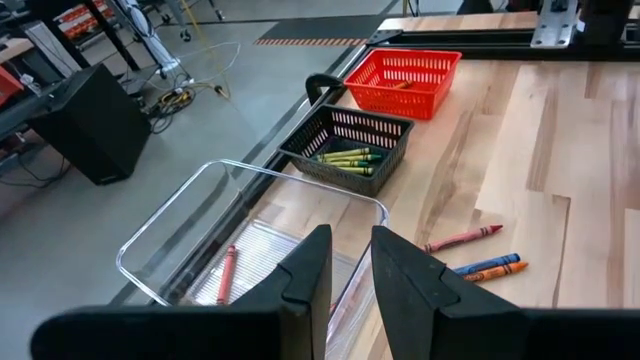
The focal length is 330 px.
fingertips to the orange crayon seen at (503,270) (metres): 0.26
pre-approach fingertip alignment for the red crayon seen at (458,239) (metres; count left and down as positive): [-0.13, 0.12]
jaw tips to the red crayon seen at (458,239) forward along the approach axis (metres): 0.20
